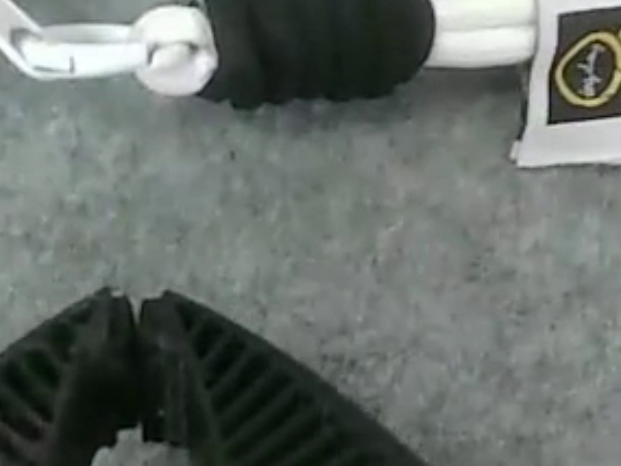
**Camera-to-spot at pixel (486, 109) range? Give it in centimetres.**
15.6

**Which one is closer to the lens, the spot at pixel (181, 353) or the spot at pixel (153, 244), in this image?**
spot at pixel (181, 353)

**How far into the scene is the spot at pixel (94, 51), counting from the camera? Give it in centimetres.**
12.9

**What's the camera depth reading for the spot at pixel (9, 101)? Give it in centimetres.**
13.7

**From the viewpoint of this shot, is the spot at pixel (251, 234) under 7 centimetres away?**
No

**Guess how far the spot at pixel (195, 1) is from the lens. Give it in centimetres.**
14.1

**Find the real distance, not the image one, between the spot at pixel (9, 101) and the spot at pixel (486, 109). Give it in centimetres.**
7.2

